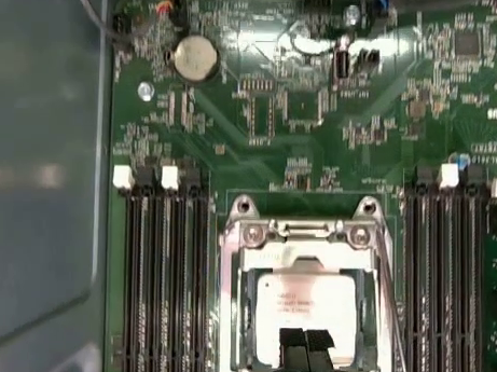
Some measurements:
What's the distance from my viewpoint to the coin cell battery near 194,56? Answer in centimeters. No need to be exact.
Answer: About 19 centimeters
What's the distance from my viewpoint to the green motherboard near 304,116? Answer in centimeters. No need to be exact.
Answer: About 19 centimeters
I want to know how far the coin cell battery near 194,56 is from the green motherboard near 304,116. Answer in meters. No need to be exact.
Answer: About 0.06 meters
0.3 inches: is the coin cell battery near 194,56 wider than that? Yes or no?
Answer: Yes
